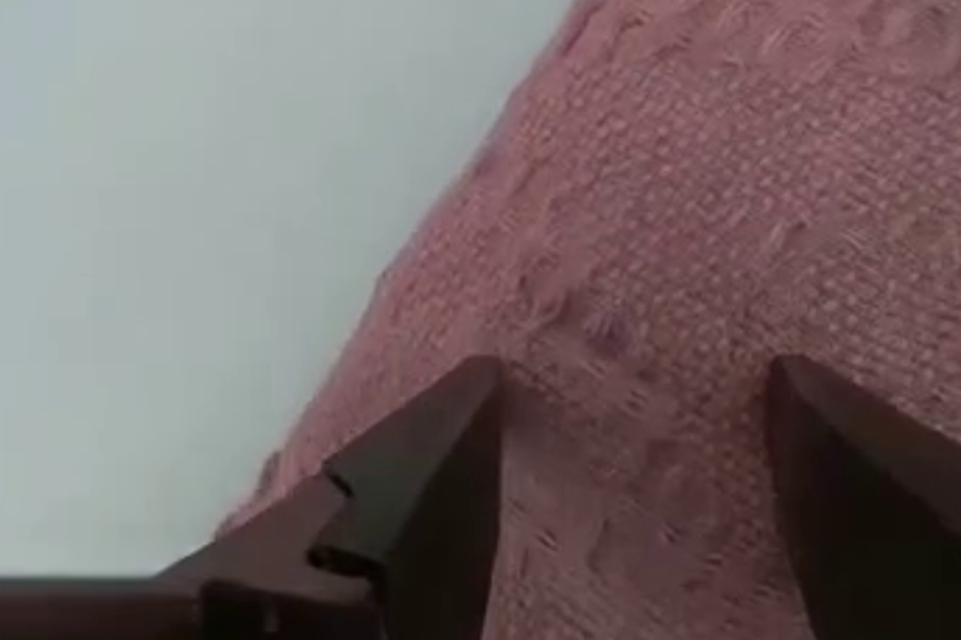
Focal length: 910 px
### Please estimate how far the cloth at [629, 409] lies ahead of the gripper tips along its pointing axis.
0.6 centimeters or so.

